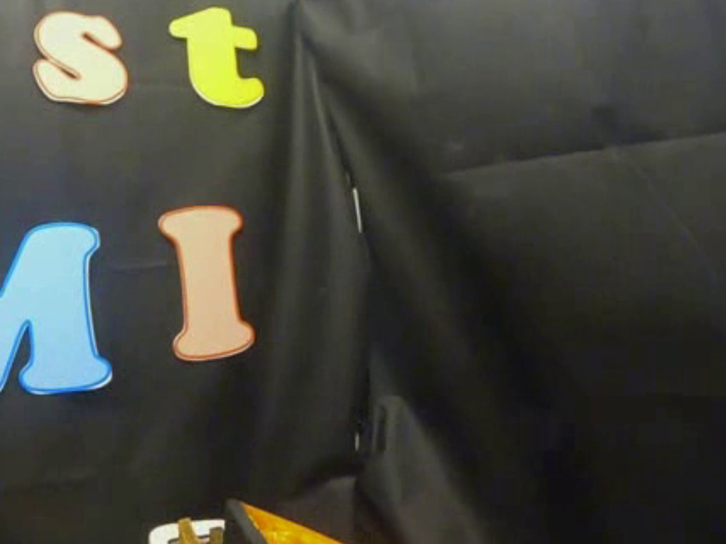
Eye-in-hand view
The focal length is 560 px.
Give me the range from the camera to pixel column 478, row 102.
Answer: About 103.6 cm
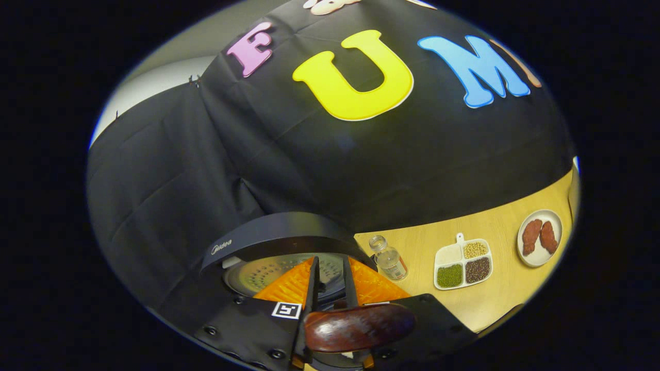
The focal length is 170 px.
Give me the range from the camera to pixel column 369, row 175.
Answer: About 50.9 cm
